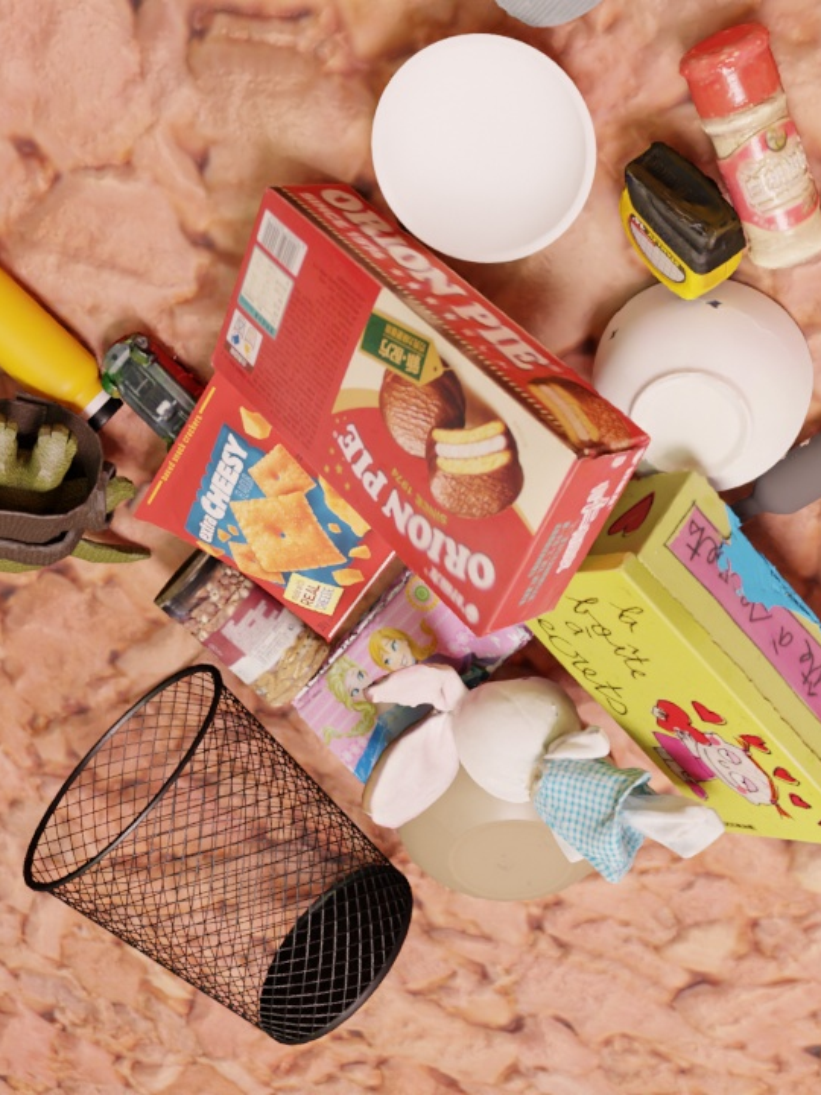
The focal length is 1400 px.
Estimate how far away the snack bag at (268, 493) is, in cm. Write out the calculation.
Edges: (172, 443), (388, 583)
Real size ≈ 15.3 cm
Size in the image = √((388 − 172)² + (583 − 443)²) = 257 px
Depth = focal length × real size / size in the image = 1400 × 15.3 / 257 = 83.3 cm
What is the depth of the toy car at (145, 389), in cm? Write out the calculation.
Edges: (110, 346), (190, 417)
Real size ≈ 6.3 cm
Size in the image = √((190 − 110)² + (417 − 346)²) = 107 px
Depth = focal length × real size / size in the image = 1400 × 6.3 / 107 = 82.4 cm
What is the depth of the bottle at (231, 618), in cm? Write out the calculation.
Edges: (178, 569), (309, 682)
Real size ≈ 11.1 cm
Size in the image = √((309 − 178)² + (682 − 569)²) = 173 px
Depth = focal length × real size / size in the image = 1400 × 11.1 / 173 = 89.8 cm
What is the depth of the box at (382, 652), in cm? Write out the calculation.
Edges: (355, 776), (524, 624)
Real size ≈ 14.1 cm
Size in the image = √((524 − 355)² + (776 − 624)²) = 227 px
Depth = focal length × real size / size in the image = 1400 × 14.1 / 227 = 87.0 cm
